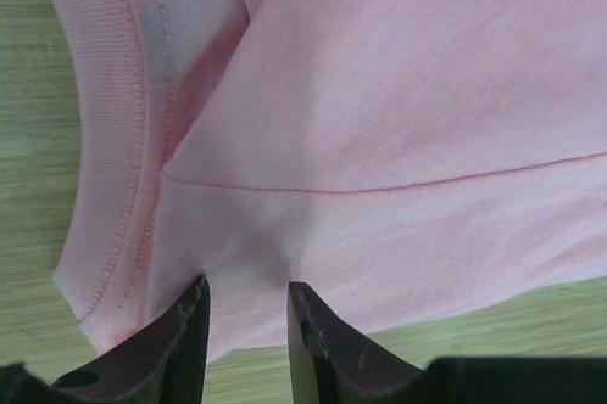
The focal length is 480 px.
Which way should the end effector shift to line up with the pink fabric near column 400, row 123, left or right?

Right, no doubt.

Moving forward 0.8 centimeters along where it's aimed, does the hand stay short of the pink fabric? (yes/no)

Yes

